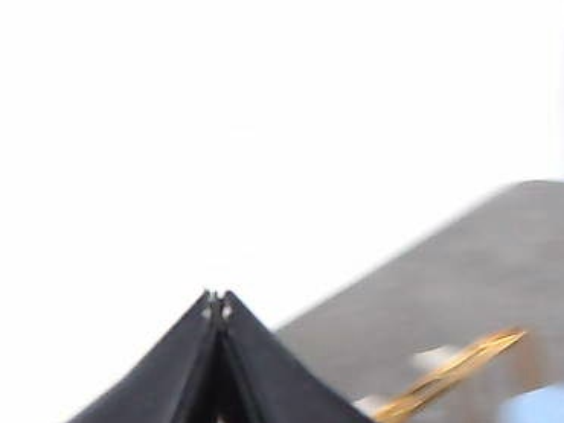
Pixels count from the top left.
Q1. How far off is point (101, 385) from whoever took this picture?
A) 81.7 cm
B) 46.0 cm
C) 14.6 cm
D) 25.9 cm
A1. A) 81.7 cm

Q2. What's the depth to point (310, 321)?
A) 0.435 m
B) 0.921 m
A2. B) 0.921 m

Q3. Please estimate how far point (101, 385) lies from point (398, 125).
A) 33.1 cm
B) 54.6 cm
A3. B) 54.6 cm

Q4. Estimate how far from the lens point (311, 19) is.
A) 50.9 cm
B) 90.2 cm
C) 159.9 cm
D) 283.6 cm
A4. B) 90.2 cm

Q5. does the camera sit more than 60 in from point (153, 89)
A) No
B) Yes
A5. A) No

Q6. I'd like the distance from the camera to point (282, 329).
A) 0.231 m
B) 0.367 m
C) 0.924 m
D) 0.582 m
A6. C) 0.924 m

